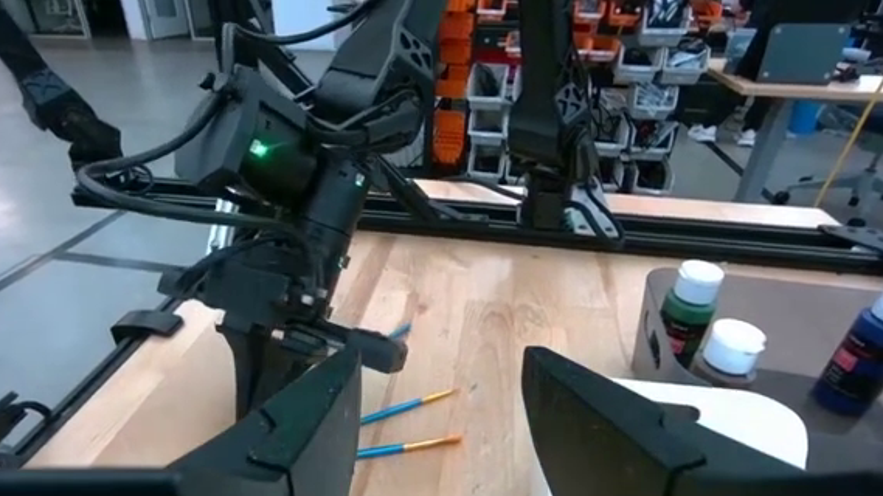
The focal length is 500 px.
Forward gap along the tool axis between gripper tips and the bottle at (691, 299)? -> About 23.1 cm along the axis.
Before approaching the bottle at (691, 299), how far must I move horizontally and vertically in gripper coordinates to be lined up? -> It's 20.2 cm to the right and 8.2 cm down in the gripper's frame.
